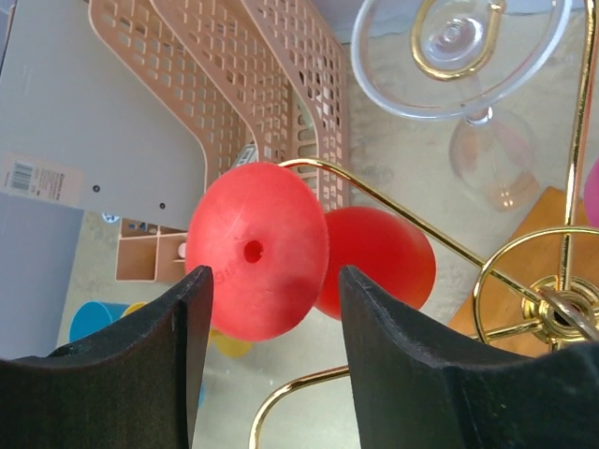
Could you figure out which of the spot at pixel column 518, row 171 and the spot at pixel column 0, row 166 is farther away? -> The spot at pixel column 0, row 166.
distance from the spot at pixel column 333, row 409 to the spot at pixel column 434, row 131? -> 35.4 centimetres.
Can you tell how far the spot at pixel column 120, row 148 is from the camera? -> 47.1 centimetres.
